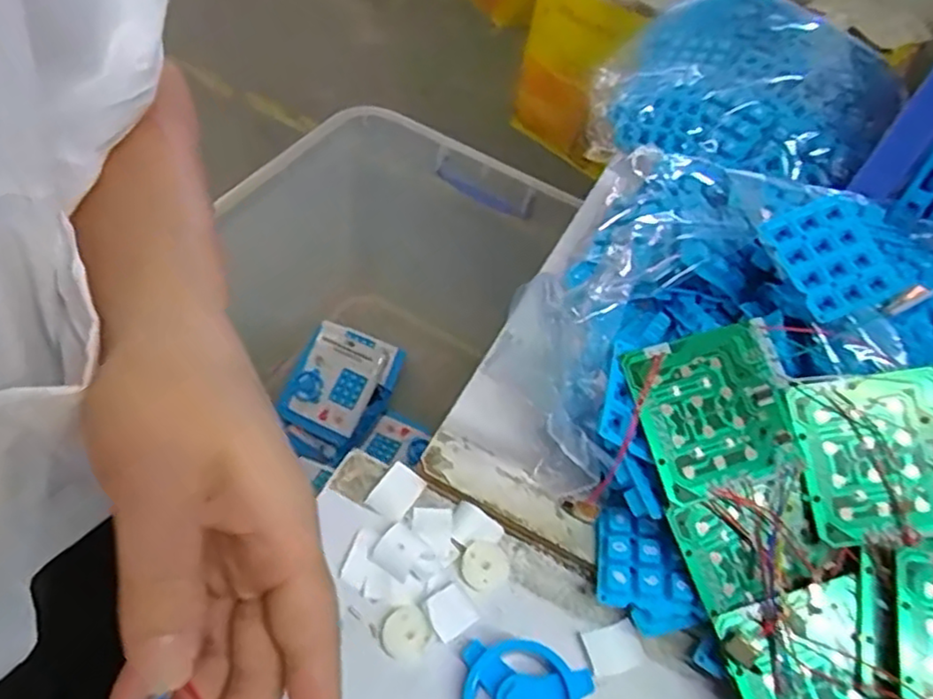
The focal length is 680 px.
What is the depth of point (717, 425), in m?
0.308
